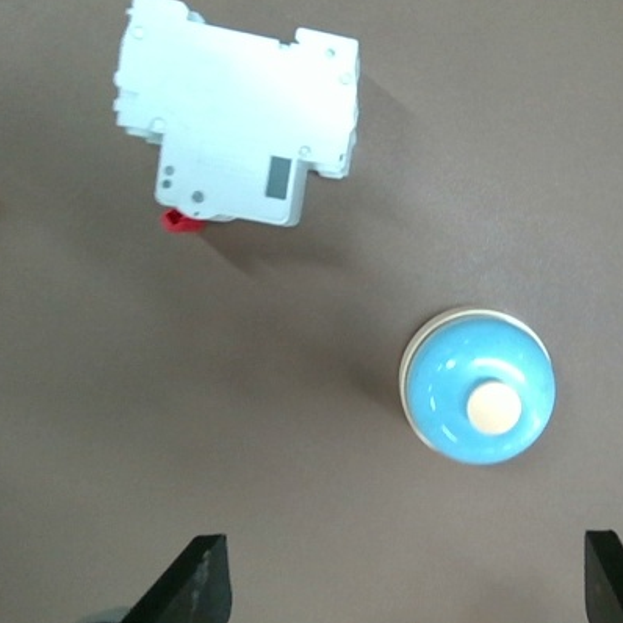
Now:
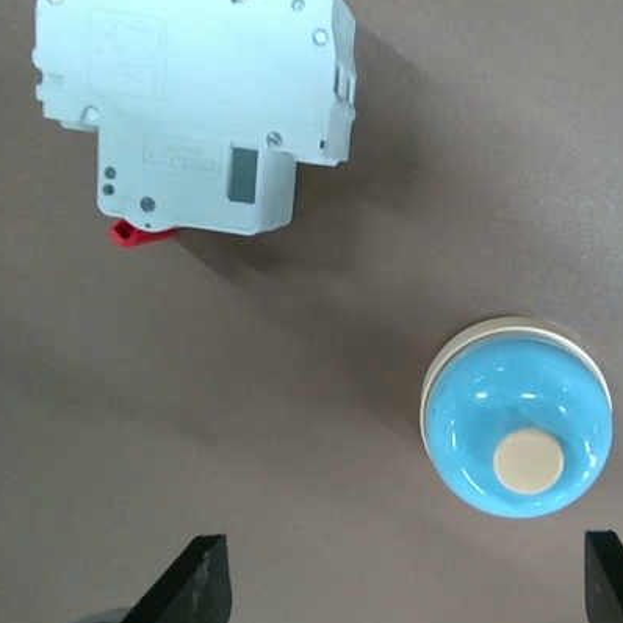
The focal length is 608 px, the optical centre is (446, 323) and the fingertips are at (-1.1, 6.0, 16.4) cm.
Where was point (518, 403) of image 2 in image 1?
[485, 365]
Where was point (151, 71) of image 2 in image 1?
[211, 94]
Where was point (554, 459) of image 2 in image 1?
[514, 407]
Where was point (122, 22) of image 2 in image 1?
[192, 56]
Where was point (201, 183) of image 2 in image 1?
[243, 182]
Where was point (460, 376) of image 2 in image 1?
[438, 347]
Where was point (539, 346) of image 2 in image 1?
[499, 324]
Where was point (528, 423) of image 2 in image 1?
[493, 378]
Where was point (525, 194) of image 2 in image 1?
[485, 209]
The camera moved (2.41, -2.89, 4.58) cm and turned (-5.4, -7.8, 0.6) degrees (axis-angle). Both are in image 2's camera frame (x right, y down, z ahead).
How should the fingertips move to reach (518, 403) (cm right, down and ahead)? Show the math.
In image 1: (485, 365)
Lens distortion: small
With the camera's turn undone = (485, 365) rotated by (5.4, 7.8, -0.6) degrees = (569, 307)
Parallax in y = 307 - 403 = -96 px
Pixels from centre = 307 - 323 = -16 px
Depth = (focal length * move down - pixels from centre * move ahead) / parallax = (608 * (-2.89) - (-16) * 4.58) / (-96) = (-1757.12 - (-73.28)) / (-96) = -1683.84 / (-96) = 17.5 cm
Right of the camera = (x - centre x) * depth / focal length = (518 - 446) * 17.5 / 608 = 2.1 cm
Down from the camera = (y - centre y) * depth / focal length = (403 - 323) * 17.5 / 608 = 2.3 cm
Offset = (right, down, depth) - fingertips = (2.1, 2.3, 17.5) - (-1.1, 6.0, 16.4) = (3.2, -3.7, 1.1) cm
Would the fingertips close on that exact spot? no
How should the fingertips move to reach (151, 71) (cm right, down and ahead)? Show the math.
In image 1: (211, 94)
Lens distortion: small
With the camera's turn undone = (211, 94) rotated by (5.4, 7.8, -0.6) degrees = (292, 40)
Parallax in x = 292 - 151 = 141 px
Pixels from centre = 292 - 446 = -154 px
Depth = (focal length * move right - pixels from centre * move ahead) / parallax = (608 * 2.41 - (-154) * 4.58) / 141 = (1465.28 - (-705.32)) / 141 = 2170.6 / 141 = 15.4 cm
Right of the camera = (x - centre x) * depth / focal length = (151 - 446) * 15.4 / 608 = -7.5 cm
Down from the camera = (y - centre y) * depth / focal length = (71 - 323) * 15.4 / 608 = -6.4 cm
Offset = (right, down, depth) - fingertips = (-7.5, -6.4, 15.4) - (-1.1, 6.0, 16.4) = (-6.4, -12.4, -1.0) cm
Would the fingertips close on that exact spot? no
